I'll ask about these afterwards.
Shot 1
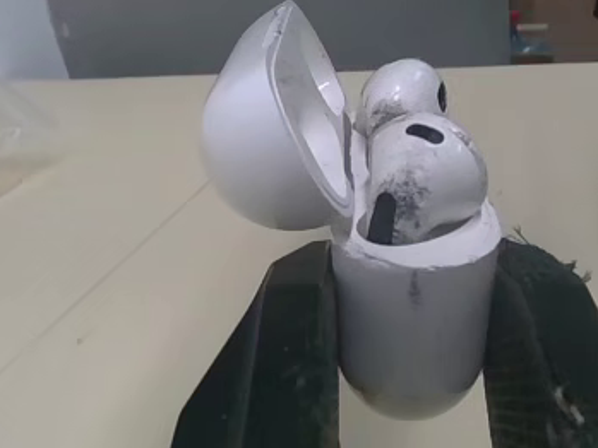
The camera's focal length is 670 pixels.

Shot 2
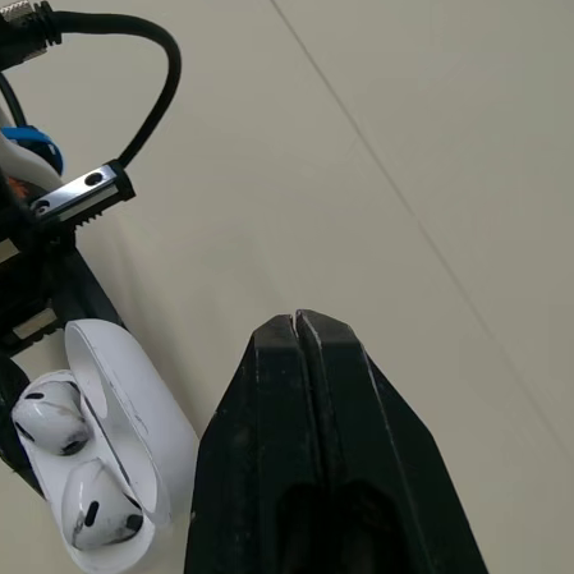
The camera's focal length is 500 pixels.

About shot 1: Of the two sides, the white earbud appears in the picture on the right.
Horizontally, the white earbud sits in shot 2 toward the left.
